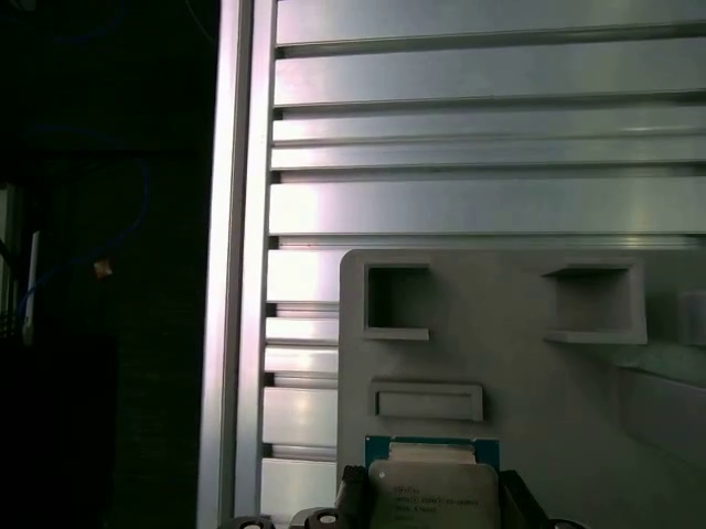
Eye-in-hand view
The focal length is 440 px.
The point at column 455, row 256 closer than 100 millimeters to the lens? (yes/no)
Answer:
no
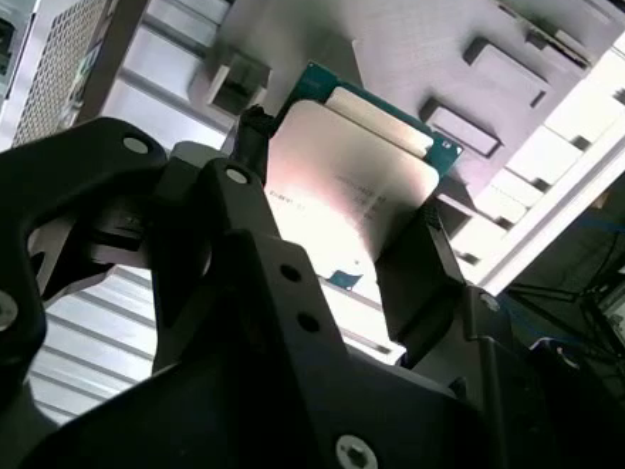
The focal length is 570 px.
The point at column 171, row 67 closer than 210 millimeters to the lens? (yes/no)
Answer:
no
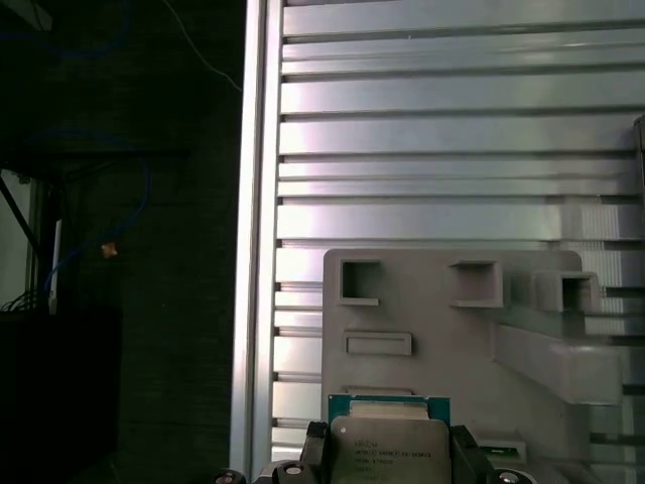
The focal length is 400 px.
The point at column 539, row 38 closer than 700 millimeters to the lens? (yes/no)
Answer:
yes
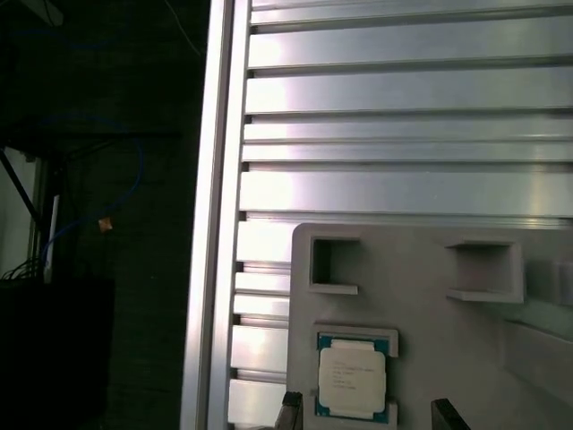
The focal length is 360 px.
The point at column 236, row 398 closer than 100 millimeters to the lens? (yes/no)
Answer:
no
